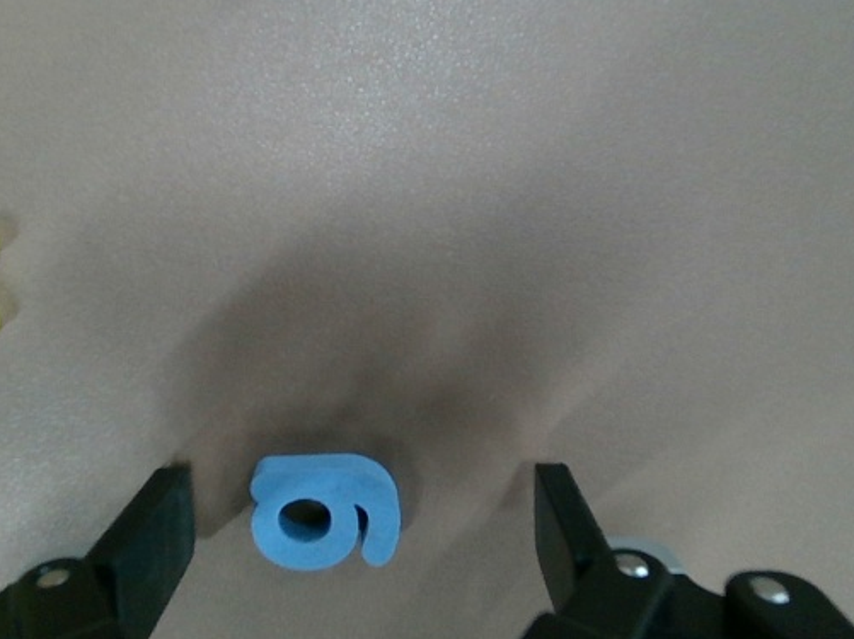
blue letter (x, y):
(326, 512)
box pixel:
not in view
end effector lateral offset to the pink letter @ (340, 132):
can't see any pink letter
